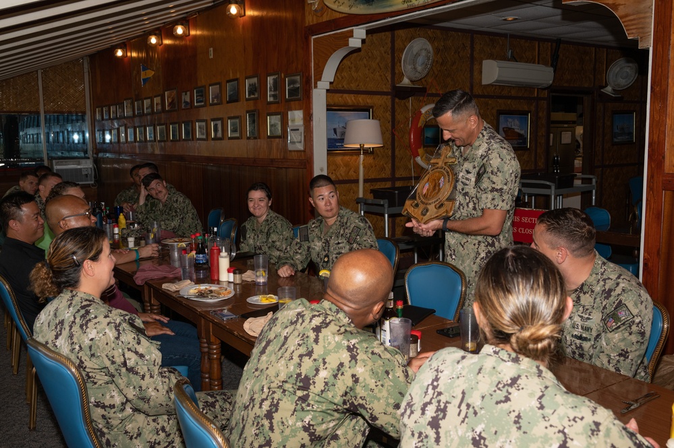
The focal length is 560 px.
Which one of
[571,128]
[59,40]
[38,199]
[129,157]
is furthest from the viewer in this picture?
[129,157]

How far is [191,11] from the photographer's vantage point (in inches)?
347

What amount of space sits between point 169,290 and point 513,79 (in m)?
6.76

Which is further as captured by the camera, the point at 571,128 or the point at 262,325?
the point at 571,128

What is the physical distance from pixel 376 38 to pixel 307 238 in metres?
4.23

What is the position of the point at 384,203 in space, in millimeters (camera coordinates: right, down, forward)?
(566, -251, 6742)

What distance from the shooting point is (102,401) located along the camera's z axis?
223 cm

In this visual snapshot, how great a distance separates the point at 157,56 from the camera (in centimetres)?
1038

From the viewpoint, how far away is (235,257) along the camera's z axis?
441cm

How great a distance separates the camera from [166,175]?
412 inches

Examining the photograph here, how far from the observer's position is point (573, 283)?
2398mm

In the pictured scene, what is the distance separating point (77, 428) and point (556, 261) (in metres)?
2.03

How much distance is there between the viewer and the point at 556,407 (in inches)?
46.9

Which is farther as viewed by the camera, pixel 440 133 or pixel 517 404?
pixel 440 133

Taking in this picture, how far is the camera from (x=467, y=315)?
2336 millimetres

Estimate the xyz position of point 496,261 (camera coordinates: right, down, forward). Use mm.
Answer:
(411, 96, 1451)

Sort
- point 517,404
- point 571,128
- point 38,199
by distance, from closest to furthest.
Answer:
1. point 517,404
2. point 38,199
3. point 571,128

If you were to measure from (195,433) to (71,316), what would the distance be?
3.23 feet

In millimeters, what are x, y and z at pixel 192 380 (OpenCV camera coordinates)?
(-889, 968, 3463)

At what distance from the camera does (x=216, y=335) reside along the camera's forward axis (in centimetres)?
302

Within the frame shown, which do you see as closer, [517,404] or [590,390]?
[517,404]

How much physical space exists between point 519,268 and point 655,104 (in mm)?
2704

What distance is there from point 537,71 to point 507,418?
8.48 m
